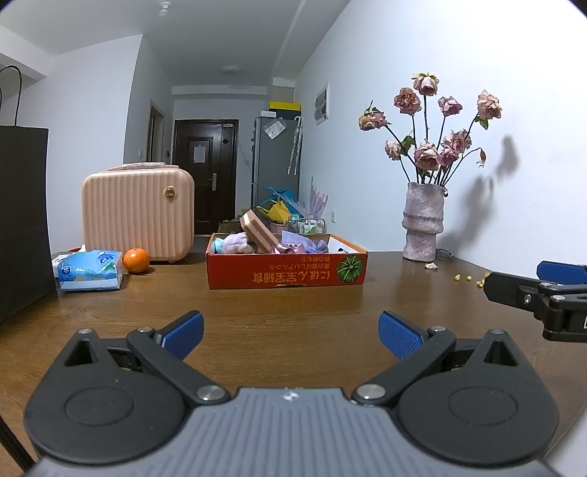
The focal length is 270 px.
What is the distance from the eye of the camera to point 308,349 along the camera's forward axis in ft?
1.071

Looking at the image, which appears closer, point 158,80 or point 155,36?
point 155,36

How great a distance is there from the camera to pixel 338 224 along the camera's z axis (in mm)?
2060

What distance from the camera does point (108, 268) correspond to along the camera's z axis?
434mm

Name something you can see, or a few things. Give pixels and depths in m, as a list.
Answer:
- blue tissue pack (90, 270): 0.415 m
- pink hard case (138, 215): 0.586 m
- red cardboard box (286, 270): 0.524 m
- pink-and-tan sponge block (259, 231): 0.544 m

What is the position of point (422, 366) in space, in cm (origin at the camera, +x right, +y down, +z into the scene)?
(3.8, 3.6, 6.9)

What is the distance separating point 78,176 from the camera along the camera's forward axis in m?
2.205

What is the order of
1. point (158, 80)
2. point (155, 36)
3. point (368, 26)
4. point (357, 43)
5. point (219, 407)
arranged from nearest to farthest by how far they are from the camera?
point (219, 407) < point (368, 26) < point (357, 43) < point (155, 36) < point (158, 80)

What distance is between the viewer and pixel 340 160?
198.4 centimetres

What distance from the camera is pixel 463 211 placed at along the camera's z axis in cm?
83.1

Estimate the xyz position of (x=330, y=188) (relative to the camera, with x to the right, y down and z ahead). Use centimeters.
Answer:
(31.7, -47.0, 221.3)

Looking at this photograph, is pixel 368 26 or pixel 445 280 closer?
pixel 445 280

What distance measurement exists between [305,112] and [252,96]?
1.979 metres

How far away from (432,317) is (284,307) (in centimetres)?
25.4

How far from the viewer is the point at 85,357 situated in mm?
71

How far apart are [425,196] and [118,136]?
2.831 metres

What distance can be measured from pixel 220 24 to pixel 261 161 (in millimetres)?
1714

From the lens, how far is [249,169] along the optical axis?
15.748 ft
